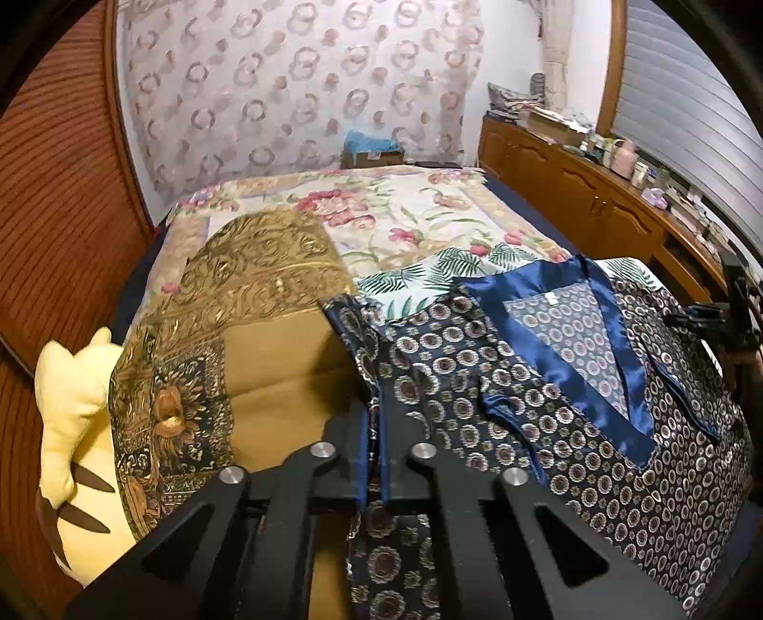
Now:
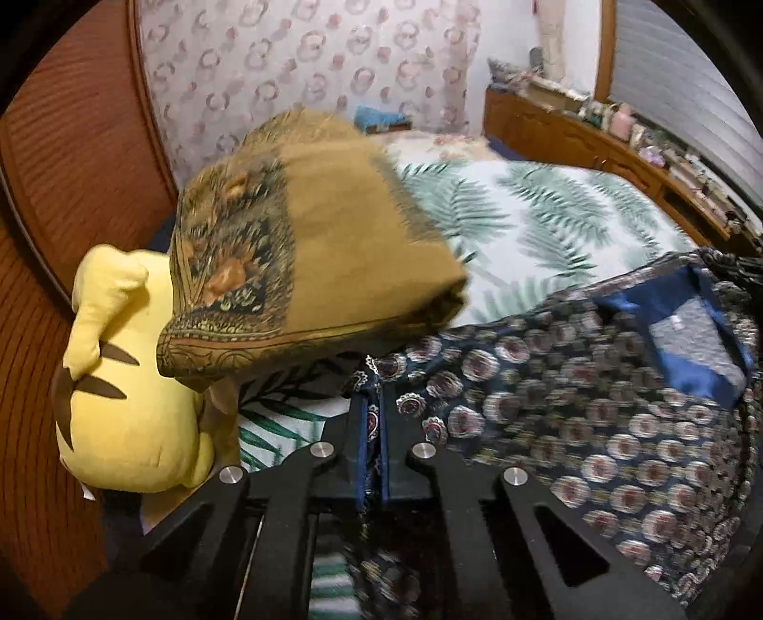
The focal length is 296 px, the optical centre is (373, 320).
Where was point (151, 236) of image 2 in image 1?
[122, 286]
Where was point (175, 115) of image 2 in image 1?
[158, 132]
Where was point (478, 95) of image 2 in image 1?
[474, 122]
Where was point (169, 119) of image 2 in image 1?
[152, 136]
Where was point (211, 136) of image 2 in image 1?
[195, 156]
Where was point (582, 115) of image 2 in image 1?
[583, 149]
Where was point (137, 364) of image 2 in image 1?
[112, 490]
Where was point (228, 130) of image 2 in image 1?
[213, 151]
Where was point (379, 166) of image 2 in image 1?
hidden
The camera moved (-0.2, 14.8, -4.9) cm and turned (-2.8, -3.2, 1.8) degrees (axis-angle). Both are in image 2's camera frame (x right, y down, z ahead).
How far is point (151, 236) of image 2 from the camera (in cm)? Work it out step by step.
In image 1: (122, 286)
Lens distortion: too large to triangulate
Depth by eye ≈ 66.5 cm
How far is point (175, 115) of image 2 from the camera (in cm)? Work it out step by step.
In image 1: (158, 132)
Lens distortion: too large to triangulate
Depth by eye ≈ 116.9 cm
